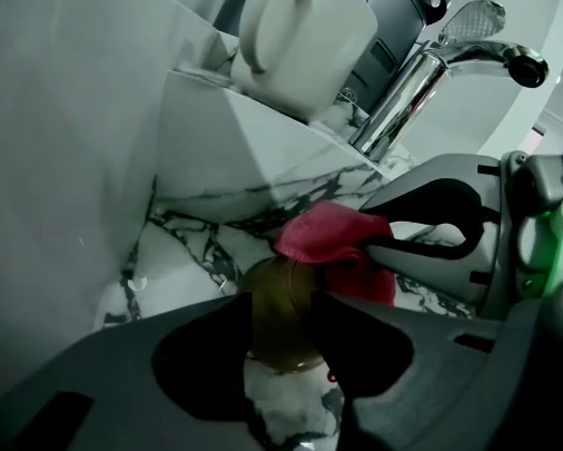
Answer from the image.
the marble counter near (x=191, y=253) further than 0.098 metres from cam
yes
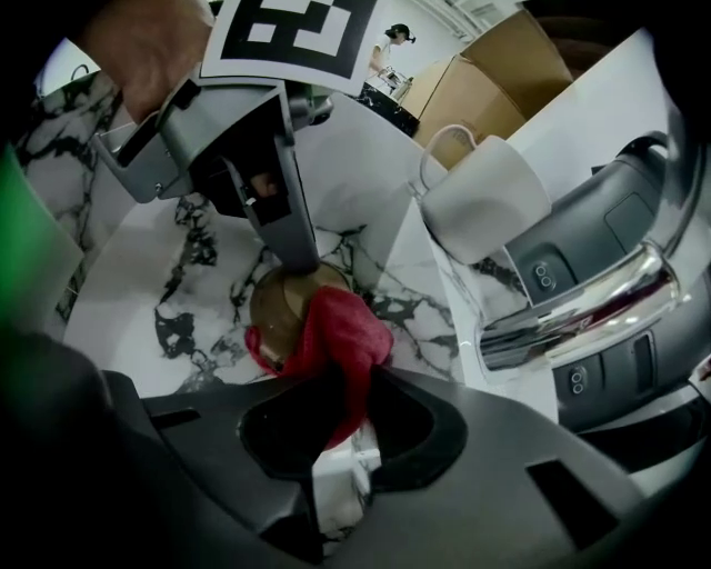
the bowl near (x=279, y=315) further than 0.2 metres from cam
no
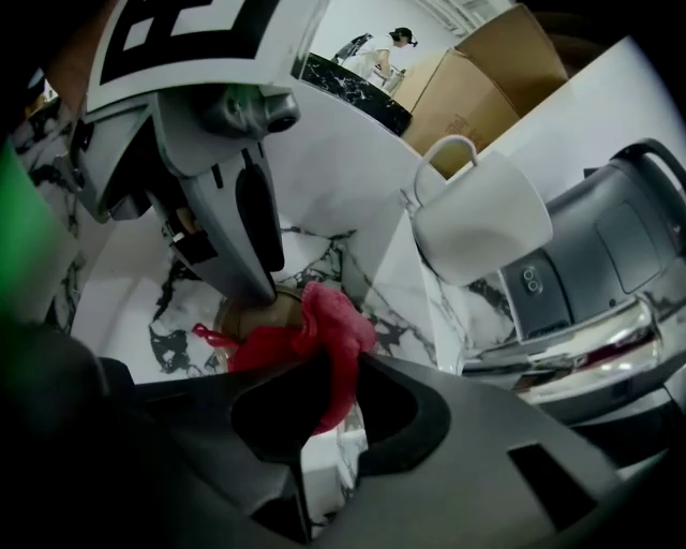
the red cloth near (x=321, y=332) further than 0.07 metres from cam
yes
